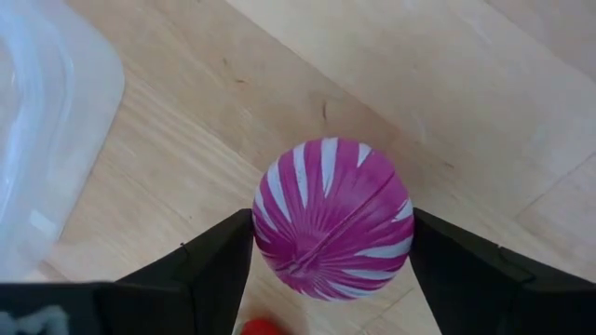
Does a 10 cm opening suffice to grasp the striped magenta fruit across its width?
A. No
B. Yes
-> B
